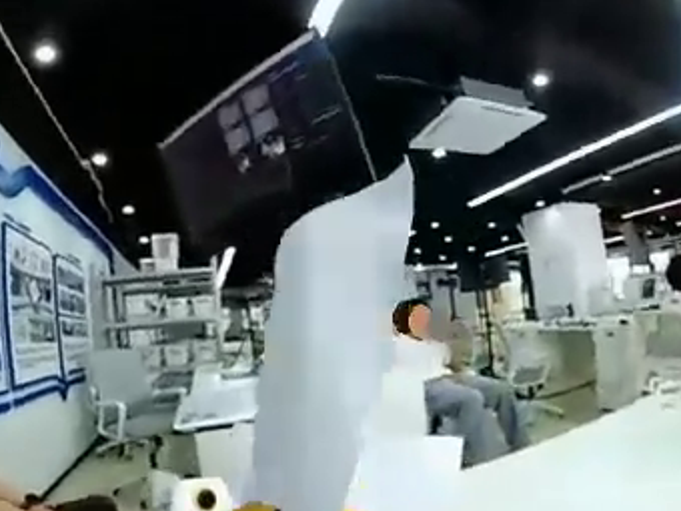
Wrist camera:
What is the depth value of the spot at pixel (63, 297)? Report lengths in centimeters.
~311.2 cm
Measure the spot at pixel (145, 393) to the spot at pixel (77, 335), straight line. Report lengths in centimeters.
~137.5 cm
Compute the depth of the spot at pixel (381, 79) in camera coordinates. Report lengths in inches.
~117.8 in
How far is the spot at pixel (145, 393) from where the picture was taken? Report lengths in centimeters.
~265.0 cm
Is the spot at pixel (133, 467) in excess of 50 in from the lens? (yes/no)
yes
